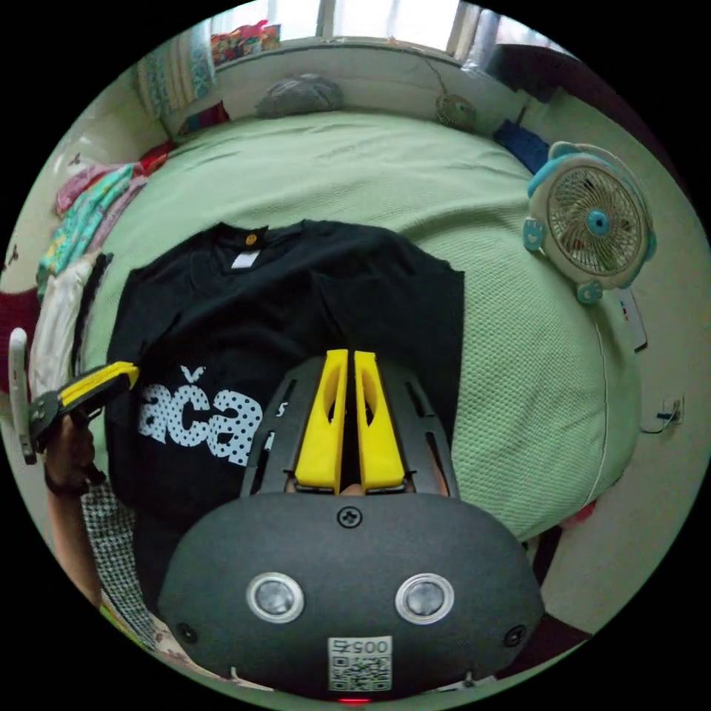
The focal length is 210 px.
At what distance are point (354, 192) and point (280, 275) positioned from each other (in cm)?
20.7

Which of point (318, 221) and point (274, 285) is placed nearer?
point (274, 285)

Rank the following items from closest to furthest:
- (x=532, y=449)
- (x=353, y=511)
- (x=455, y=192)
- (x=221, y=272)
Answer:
(x=353, y=511) → (x=532, y=449) → (x=221, y=272) → (x=455, y=192)

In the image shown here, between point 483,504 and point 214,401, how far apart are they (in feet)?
1.04

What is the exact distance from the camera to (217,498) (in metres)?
0.17

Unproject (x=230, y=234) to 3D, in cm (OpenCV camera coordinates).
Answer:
(-18.8, -18.6, 23.8)

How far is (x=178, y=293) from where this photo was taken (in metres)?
0.22

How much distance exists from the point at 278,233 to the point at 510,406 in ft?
1.20

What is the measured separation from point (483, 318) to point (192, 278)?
1.282 ft

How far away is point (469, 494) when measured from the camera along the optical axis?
17.3cm

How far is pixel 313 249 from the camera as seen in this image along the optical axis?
221 millimetres

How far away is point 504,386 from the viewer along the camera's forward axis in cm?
20.2

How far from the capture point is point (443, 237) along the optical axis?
0.25 m

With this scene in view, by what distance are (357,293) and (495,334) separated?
168 millimetres

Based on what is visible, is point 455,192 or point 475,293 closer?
point 475,293

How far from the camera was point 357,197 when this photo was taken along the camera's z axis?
0.881ft

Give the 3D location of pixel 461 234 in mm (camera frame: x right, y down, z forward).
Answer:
(153, -186, 251)

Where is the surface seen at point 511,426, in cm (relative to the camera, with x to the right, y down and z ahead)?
(17.7, 7.6, 19.2)

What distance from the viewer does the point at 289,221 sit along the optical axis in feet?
0.81

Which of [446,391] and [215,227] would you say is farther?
[215,227]

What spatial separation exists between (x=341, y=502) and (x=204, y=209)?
47.9 centimetres

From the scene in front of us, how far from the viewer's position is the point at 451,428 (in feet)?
0.60

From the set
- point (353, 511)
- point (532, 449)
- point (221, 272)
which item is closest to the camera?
point (353, 511)
